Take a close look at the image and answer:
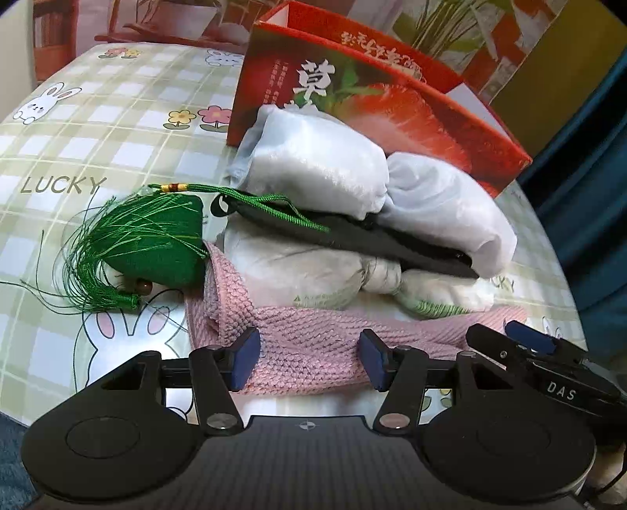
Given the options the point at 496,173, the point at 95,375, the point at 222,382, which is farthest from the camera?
the point at 496,173

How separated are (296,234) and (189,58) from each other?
1.369ft

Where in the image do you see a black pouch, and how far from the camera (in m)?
(376, 243), 0.195 m

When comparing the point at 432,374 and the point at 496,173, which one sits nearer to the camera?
the point at 432,374

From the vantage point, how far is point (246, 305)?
138mm

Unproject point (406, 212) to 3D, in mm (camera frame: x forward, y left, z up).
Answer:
(221, -78, 40)

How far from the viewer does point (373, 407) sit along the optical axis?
0.605 feet

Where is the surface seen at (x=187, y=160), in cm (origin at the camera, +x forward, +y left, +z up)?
(24.8, 11.4, 9.7)

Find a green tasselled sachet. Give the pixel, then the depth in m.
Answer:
[157,243], 0.141 m

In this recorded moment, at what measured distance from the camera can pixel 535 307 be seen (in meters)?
0.32

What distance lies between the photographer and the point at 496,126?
0.961 ft

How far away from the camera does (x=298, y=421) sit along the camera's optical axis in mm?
60

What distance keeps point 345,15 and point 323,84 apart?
42.9 centimetres

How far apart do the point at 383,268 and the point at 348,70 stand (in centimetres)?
16.3

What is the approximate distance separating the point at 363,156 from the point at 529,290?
13.15 inches

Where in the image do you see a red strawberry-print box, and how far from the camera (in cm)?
(392,98), 21.8 cm

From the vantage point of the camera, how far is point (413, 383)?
3.00 inches

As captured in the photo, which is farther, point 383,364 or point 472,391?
point 383,364

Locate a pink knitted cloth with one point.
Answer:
(314, 341)

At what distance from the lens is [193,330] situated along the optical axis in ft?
0.54

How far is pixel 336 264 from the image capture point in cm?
18.1
